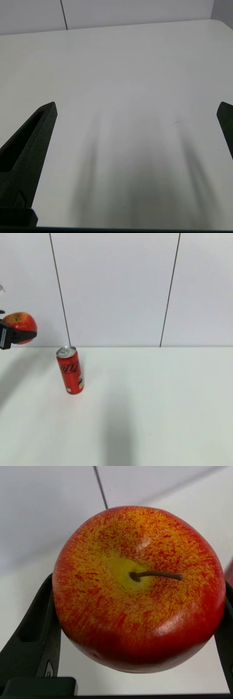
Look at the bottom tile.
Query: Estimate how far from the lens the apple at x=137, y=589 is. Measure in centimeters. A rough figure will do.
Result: 8 cm.
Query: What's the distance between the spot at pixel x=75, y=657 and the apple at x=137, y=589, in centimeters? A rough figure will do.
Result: 27 cm.
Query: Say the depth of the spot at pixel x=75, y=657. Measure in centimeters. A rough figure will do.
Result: 31 cm.
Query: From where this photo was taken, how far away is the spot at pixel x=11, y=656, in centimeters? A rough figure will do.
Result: 7 cm.
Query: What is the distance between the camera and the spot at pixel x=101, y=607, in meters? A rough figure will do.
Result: 0.07 m.
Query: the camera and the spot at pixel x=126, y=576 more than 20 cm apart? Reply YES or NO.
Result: NO.
